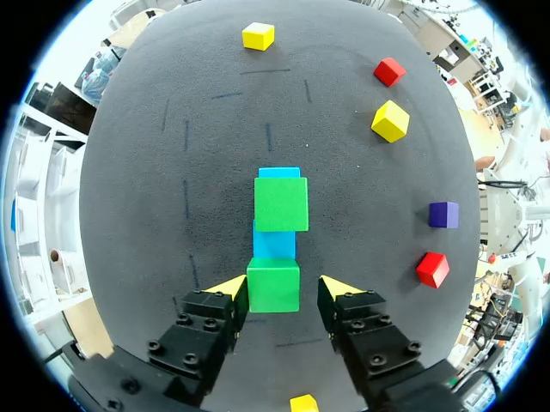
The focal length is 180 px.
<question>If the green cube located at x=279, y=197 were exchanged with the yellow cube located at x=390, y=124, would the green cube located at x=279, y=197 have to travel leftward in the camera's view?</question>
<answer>No.</answer>
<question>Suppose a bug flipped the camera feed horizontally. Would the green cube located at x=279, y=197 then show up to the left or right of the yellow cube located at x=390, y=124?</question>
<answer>Right.</answer>
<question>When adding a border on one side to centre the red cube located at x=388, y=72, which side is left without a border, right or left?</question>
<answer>Left.</answer>
